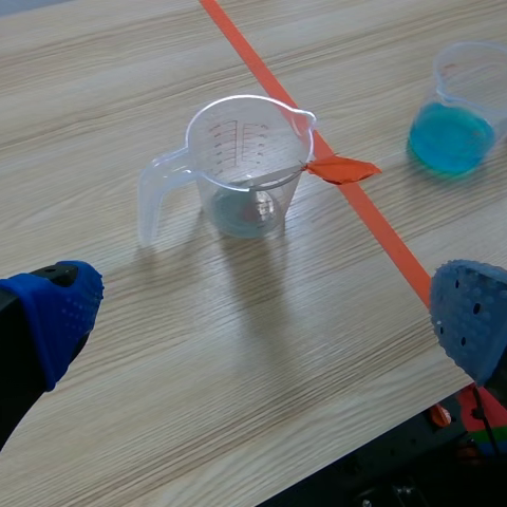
A curtain drawn across the picture starting from the left side would cover which first, the blue liquid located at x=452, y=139 or the strip?

The strip.

Which direction, left or right in the image, do you nudge the blue-liquid cup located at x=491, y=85 to move it nearer the strip?

Left.

Is there more horizontal room between the blue liquid and the left edge of the photo than between it and the right edge?

Yes.

